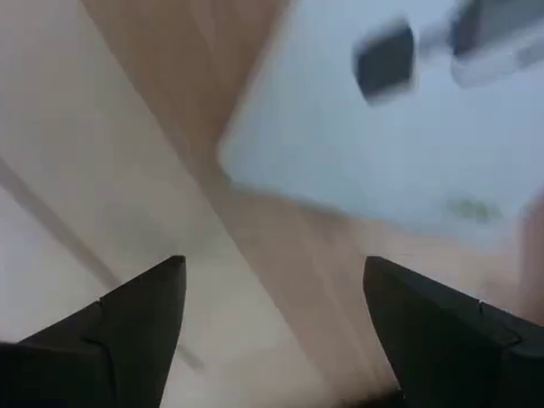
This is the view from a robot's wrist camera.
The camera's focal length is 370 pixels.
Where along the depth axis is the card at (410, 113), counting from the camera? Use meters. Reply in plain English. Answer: The camera sees the card at (410, 113) at a depth of 0.087 meters.
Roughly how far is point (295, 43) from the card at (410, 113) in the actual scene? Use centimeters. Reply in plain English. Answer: Point (295, 43) and the card at (410, 113) are 3.2 centimeters apart.
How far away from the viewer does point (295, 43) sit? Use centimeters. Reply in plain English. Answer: Point (295, 43) has a depth from the camera of 7.6 centimeters.
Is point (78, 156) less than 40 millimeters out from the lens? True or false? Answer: false
